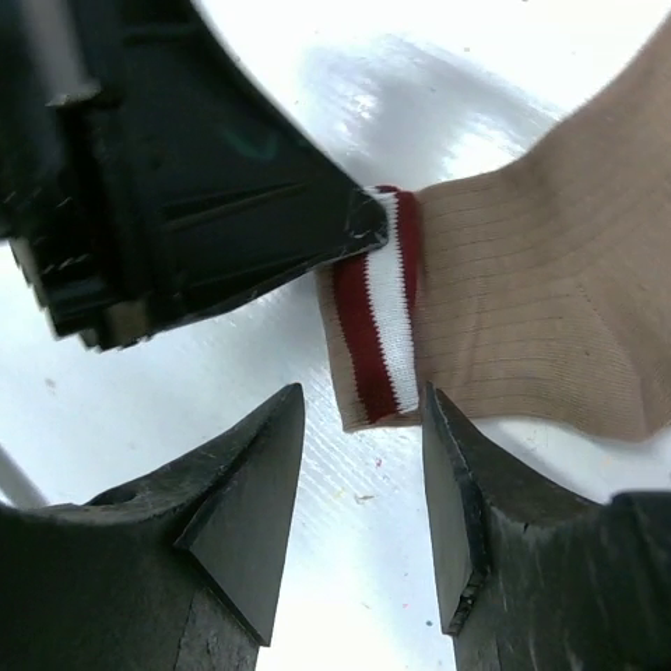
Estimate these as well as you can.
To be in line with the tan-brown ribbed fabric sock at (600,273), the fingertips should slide 0.07 m to the right.
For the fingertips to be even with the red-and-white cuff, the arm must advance 0.04 m.
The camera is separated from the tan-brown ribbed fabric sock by 0.17 m.
